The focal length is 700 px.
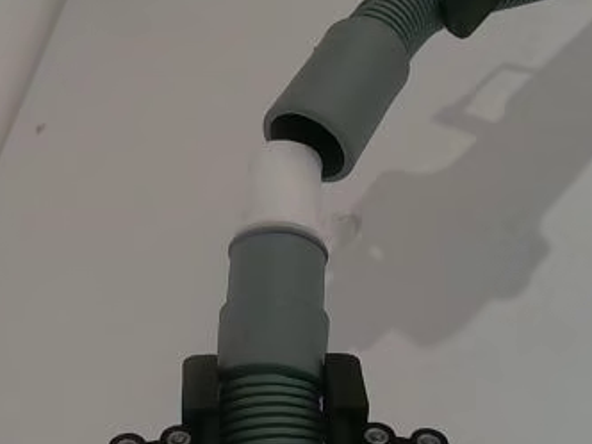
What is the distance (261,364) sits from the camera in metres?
0.16

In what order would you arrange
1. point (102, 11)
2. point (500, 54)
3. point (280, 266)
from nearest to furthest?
1. point (280, 266)
2. point (500, 54)
3. point (102, 11)

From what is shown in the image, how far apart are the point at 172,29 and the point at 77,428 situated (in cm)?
29.5

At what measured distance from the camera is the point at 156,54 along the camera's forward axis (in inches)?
20.18

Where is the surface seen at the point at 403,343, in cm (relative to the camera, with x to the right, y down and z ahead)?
(5.0, 5.7, 32.7)

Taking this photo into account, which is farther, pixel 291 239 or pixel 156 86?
pixel 156 86

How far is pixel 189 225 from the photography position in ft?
1.37

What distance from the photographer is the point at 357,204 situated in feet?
1.24

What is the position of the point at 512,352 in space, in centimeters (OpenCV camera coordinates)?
(9.4, 5.7, 30.9)

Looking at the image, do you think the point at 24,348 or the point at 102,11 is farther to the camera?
the point at 102,11

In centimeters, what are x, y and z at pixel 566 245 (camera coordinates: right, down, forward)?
(12.1, 1.1, 32.5)

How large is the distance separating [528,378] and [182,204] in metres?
0.23

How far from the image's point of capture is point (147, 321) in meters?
0.39

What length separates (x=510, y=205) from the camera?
0.34 meters

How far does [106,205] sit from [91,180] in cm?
2.8

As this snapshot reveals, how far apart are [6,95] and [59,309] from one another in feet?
0.78

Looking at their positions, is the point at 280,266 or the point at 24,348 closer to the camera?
the point at 280,266

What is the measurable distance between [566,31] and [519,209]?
10.9 centimetres

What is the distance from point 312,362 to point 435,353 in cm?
16.6

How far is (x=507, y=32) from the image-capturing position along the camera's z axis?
0.40 m

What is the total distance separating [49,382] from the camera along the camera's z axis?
1.302ft

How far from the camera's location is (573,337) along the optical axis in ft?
1.00

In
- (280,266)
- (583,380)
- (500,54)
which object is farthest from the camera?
(500,54)
